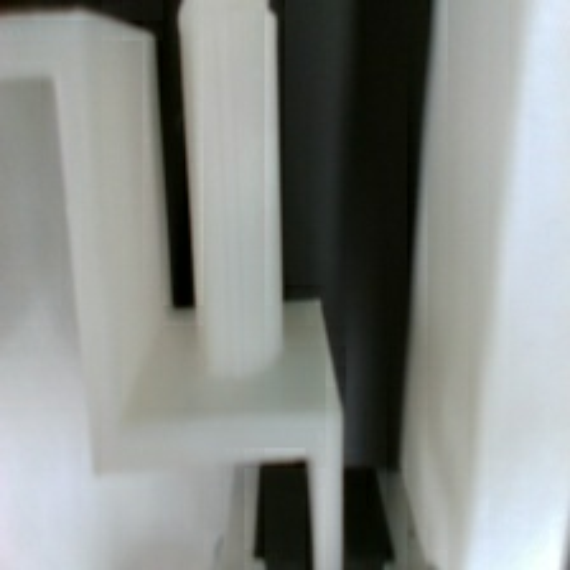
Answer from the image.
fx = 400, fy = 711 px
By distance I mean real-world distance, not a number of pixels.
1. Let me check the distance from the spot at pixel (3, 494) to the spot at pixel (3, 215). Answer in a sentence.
distance from the spot at pixel (3, 494) to the spot at pixel (3, 215) is roughly 1.3 in
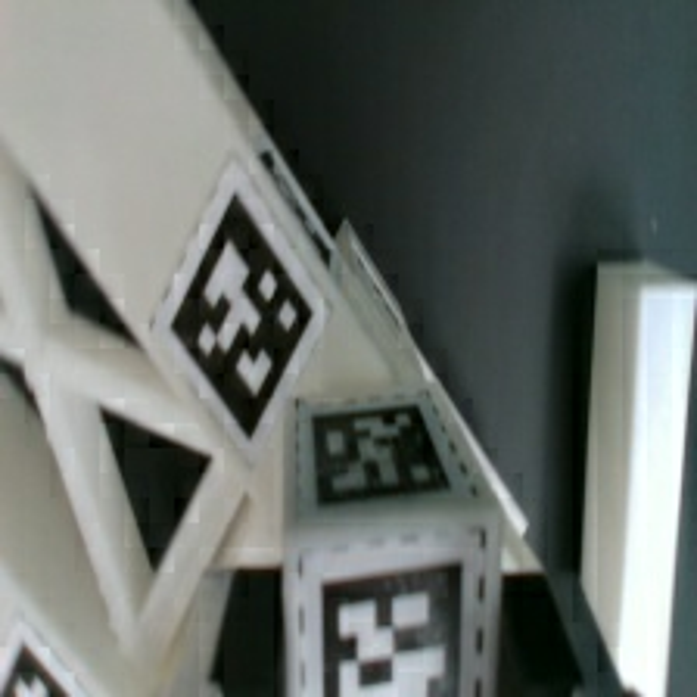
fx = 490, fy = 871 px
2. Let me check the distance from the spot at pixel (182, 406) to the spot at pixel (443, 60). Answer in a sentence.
distance from the spot at pixel (182, 406) to the spot at pixel (443, 60) is roughly 5.0 in
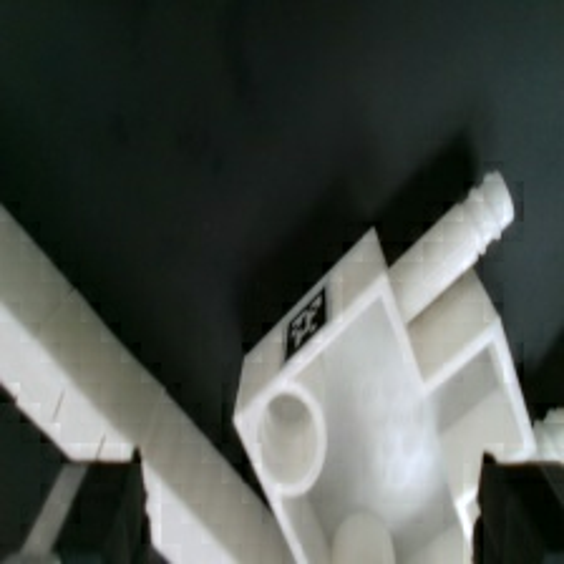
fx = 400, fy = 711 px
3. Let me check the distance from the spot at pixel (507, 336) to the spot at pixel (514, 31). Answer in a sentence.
distance from the spot at pixel (507, 336) to the spot at pixel (514, 31) is roughly 2.9 in
